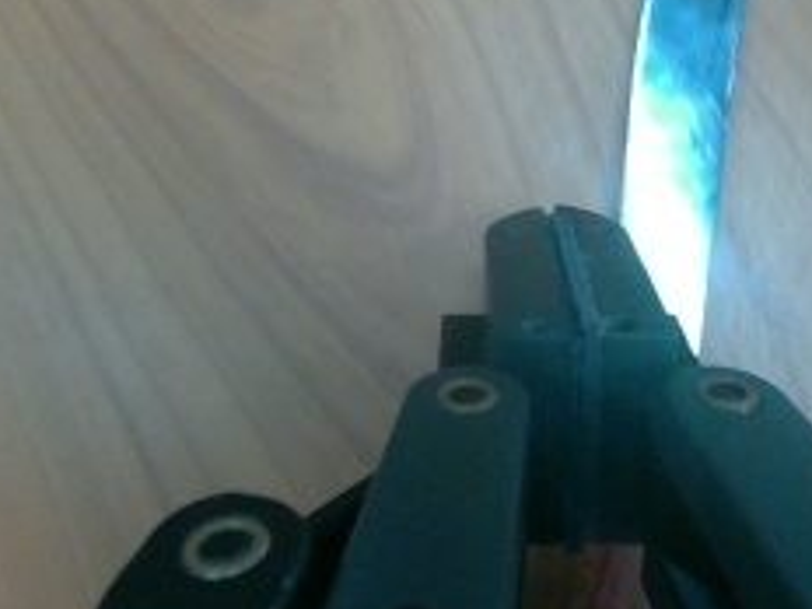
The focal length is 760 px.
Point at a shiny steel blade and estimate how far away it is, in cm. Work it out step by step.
Position in the image: (684, 106)
Endpoints: (636, 68), (733, 81)
Size in the image = √((733 - 636)² + (81 - 68)²) = 98 px
Real size ≈ 1.5 cm
Depth = focal length × real size / size in the image = 760 × 1.5 / 98 = 11.6 cm
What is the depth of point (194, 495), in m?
0.119
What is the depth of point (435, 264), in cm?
12.1
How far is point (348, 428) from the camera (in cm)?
11.8
